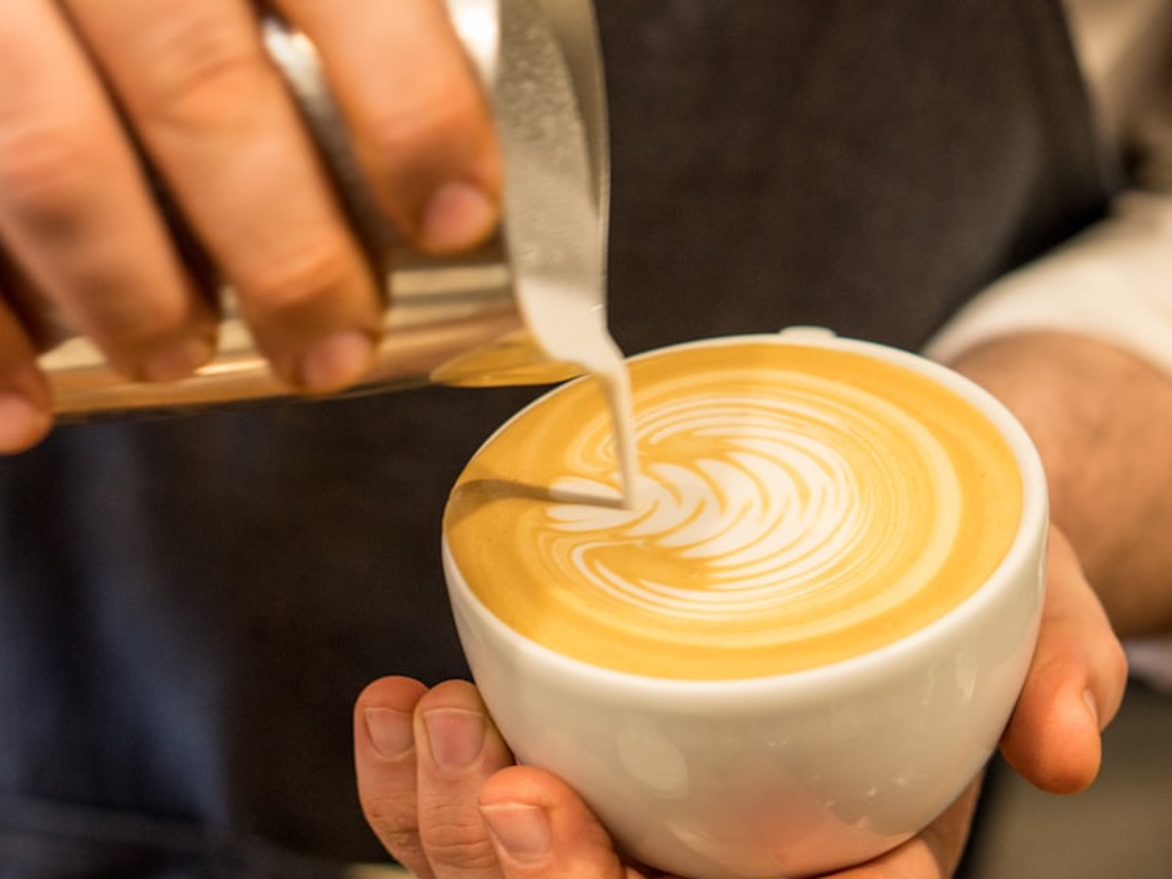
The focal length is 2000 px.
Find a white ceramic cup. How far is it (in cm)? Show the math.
Location: (778, 726)
Endpoints: (519, 760), (1034, 637)
Size in the image = sqrt((1034 - 519)^2 + (760 - 637)^2) = 529 px
Actual size ≈ 9.7 cm
Distance from the camera = focal length * actual size / size in the image = 2000 * 9.7 / 529 = 36.7 cm
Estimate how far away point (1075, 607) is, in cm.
43.1
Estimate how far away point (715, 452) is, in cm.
42.3
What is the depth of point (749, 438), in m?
0.424
